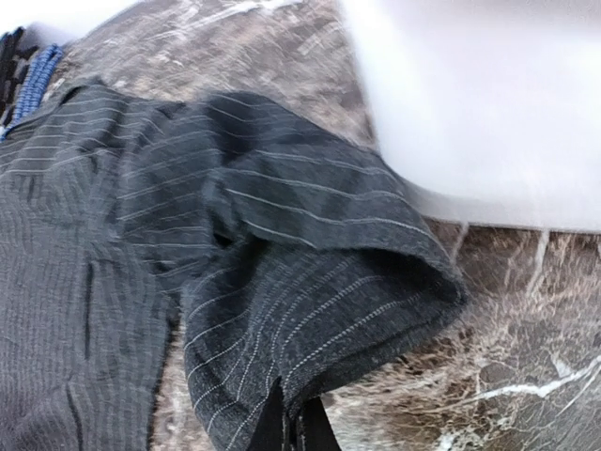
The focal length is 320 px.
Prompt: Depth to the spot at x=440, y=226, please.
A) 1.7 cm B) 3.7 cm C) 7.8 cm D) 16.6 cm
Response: D) 16.6 cm

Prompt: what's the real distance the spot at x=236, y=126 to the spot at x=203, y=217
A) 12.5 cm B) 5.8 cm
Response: B) 5.8 cm

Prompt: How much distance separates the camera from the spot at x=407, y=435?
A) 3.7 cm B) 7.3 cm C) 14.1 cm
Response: C) 14.1 cm

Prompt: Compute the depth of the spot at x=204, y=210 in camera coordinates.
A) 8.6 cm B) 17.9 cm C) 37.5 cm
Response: B) 17.9 cm

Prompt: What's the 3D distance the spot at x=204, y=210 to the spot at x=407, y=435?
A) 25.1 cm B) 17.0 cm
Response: B) 17.0 cm

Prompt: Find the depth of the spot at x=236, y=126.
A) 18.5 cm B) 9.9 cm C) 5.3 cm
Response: A) 18.5 cm

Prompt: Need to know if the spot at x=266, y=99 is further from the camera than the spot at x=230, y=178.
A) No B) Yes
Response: B) Yes

